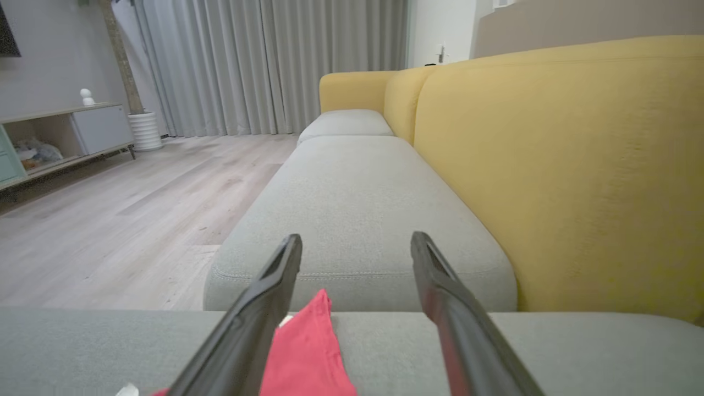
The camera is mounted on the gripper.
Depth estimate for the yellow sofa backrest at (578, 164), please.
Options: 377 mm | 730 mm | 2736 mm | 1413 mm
377 mm
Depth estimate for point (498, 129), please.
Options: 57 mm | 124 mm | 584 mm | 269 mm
584 mm
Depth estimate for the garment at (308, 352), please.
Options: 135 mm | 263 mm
263 mm
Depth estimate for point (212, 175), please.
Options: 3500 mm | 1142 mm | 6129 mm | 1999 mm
1999 mm
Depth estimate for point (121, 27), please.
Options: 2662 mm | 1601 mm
2662 mm
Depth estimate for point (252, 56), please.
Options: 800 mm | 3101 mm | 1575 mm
3101 mm
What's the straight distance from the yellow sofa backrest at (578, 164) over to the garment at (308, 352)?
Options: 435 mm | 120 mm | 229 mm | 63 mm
435 mm
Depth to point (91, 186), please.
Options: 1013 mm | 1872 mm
1872 mm
